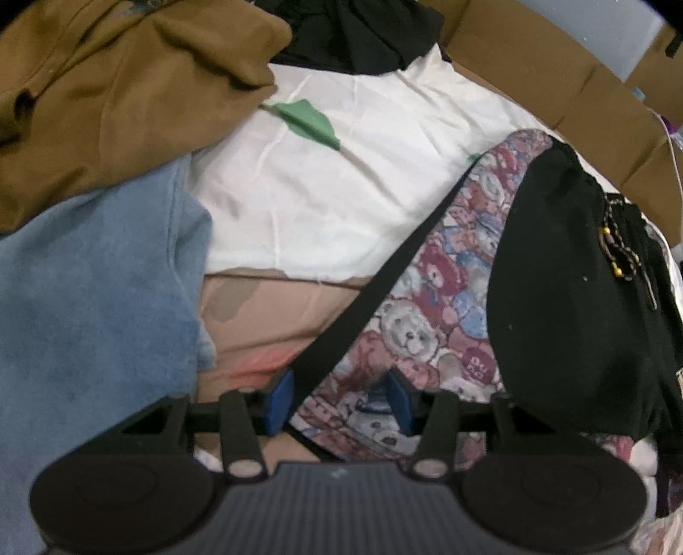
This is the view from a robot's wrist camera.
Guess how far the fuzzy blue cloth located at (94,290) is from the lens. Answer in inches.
4.4

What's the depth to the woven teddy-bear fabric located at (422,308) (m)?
0.181

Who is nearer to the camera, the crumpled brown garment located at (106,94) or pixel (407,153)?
crumpled brown garment located at (106,94)

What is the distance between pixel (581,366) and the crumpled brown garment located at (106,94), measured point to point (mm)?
412

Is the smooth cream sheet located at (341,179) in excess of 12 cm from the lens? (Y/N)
Y

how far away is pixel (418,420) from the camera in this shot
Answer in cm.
9.7

